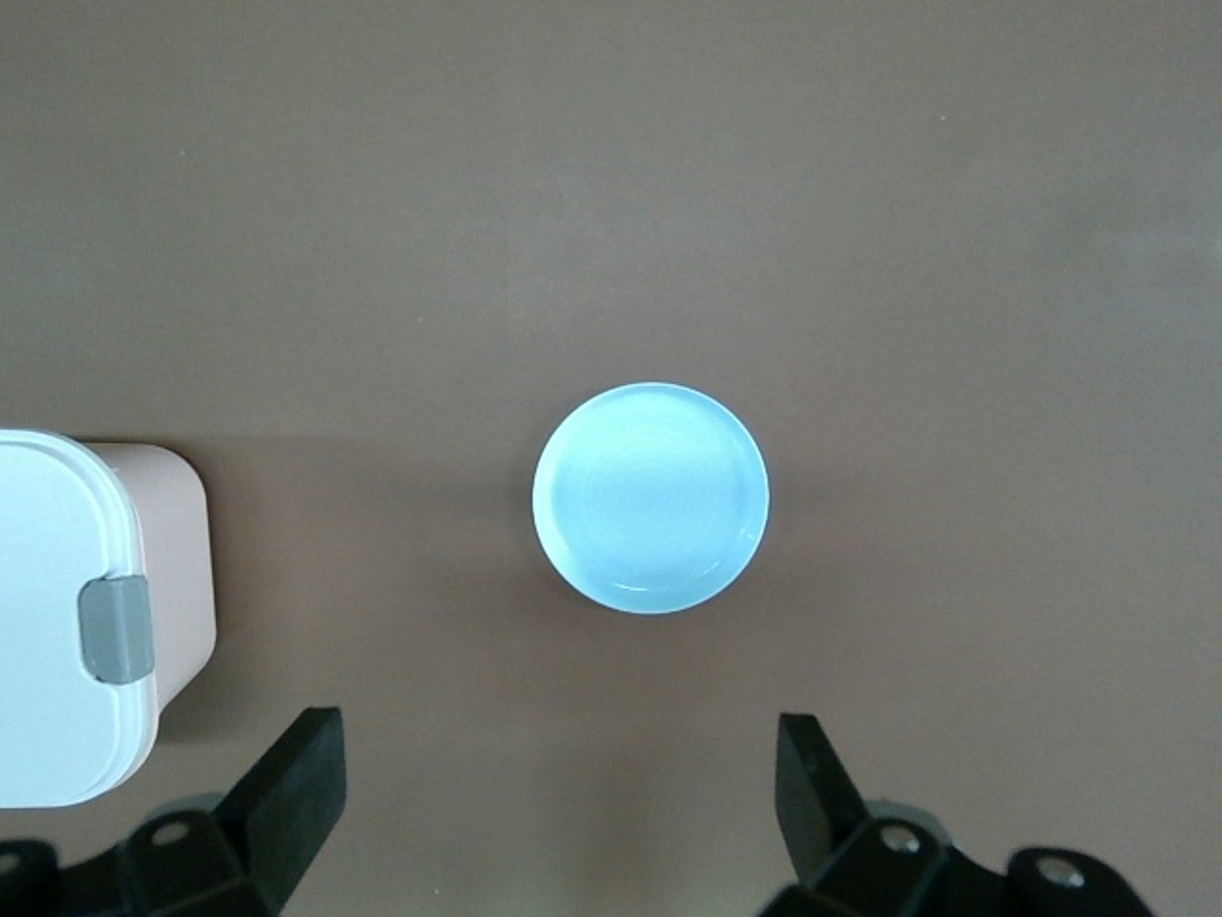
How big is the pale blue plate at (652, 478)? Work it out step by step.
Real size ≈ 18.2 cm
Opposite edges: (533, 497), (768, 497)
Size in the image = 768 − 533 = 235 px
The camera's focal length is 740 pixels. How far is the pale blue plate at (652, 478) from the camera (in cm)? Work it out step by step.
Distance = focal length × real size / size in the image = 740 × 18.2 / 235 = 57.3 cm
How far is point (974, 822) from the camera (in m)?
0.638
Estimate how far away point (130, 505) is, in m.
0.446
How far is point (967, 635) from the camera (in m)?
0.614
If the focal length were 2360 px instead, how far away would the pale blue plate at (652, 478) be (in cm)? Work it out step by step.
Distance = focal length × real size / size in the image = 2360 × 18.2 / 235 = 182.8 cm
